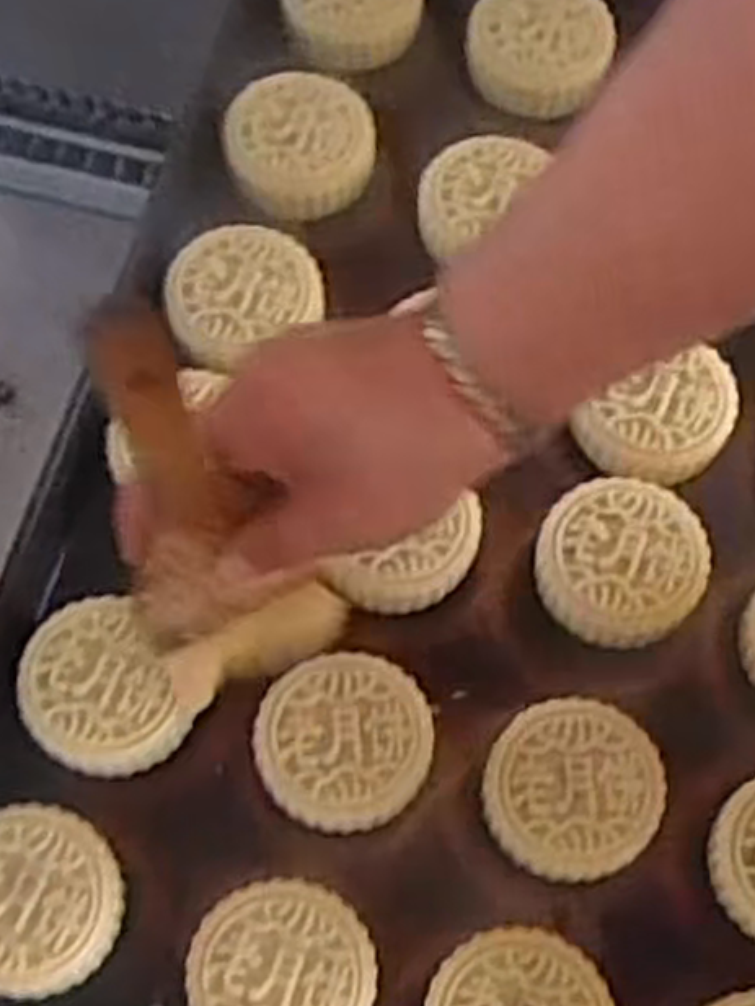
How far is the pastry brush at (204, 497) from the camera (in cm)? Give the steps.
Opposite edges: (93, 313), (275, 676)
True span parallel to the image plane ≈ 13.8 cm
Apparent span = √((275 − 93)² + (676 − 313)²) = 406 px
Focal length ≈ 1270 px
Depth = focal length × true span ÷ apparent span = 1270 × 13.8 ÷ 406 = 43.2 cm
